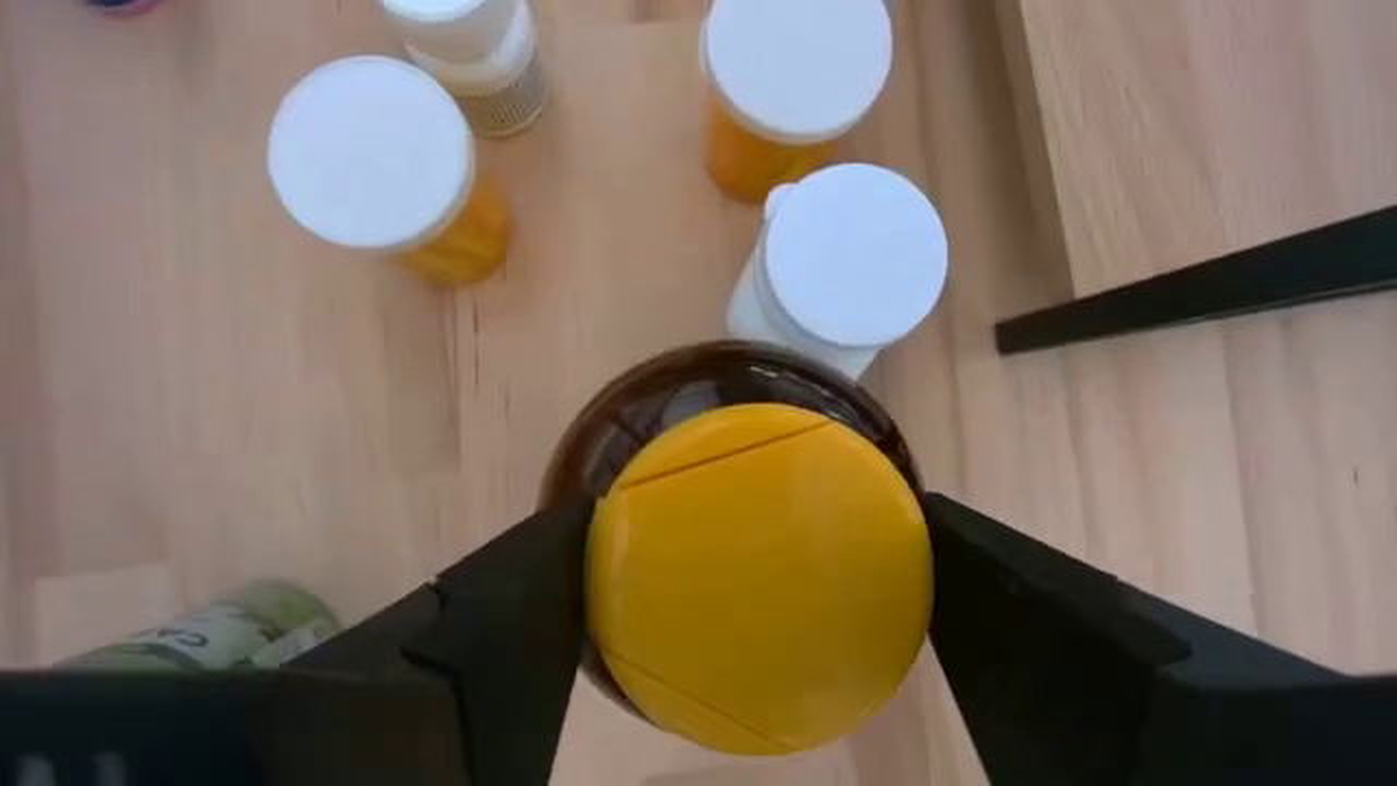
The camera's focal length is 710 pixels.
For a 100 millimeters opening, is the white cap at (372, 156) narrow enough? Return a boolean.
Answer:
true
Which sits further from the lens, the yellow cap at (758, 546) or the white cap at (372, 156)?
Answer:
the white cap
